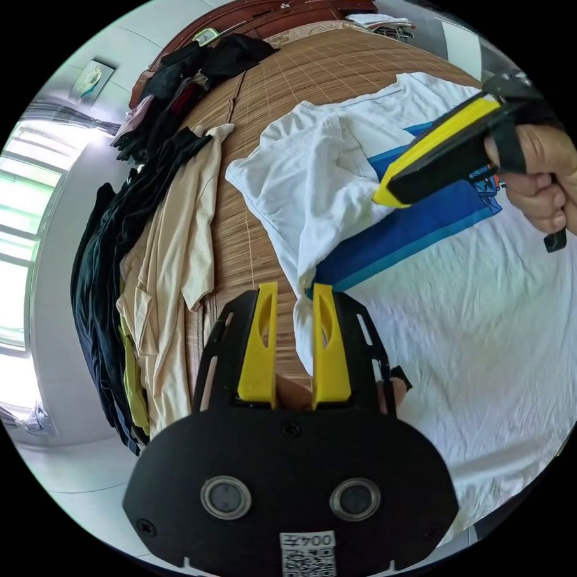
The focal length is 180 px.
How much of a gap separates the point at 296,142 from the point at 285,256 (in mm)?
228

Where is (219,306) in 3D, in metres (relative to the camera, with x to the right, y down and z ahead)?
(-0.118, 0.031, 0.292)

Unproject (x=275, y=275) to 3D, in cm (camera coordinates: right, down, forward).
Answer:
(-1.8, -1.8, 25.3)

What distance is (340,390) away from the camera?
61mm

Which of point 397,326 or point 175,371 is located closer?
point 397,326

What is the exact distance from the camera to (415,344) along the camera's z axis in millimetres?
164

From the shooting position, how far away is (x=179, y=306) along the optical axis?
0.326 m

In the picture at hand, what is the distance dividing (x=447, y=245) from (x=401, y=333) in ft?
0.397

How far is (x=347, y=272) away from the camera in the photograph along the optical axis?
0.209m

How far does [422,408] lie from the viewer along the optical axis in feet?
0.473

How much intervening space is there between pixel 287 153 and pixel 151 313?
421mm

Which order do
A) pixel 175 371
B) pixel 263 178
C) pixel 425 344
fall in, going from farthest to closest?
pixel 175 371 > pixel 263 178 > pixel 425 344

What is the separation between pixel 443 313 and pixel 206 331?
13.94 inches

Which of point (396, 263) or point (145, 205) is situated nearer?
point (396, 263)

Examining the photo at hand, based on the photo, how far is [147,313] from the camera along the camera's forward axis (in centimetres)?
31.5

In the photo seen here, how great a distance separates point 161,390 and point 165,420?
73mm

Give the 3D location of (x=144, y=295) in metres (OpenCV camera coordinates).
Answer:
(-0.314, 0.015, 0.317)

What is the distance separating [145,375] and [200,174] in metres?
0.517

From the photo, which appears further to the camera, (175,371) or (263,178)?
(175,371)

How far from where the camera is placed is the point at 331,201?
8.33 inches

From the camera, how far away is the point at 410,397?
0.154m

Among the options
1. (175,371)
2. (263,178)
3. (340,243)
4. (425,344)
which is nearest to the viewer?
(425,344)

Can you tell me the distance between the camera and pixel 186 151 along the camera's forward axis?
0.334m
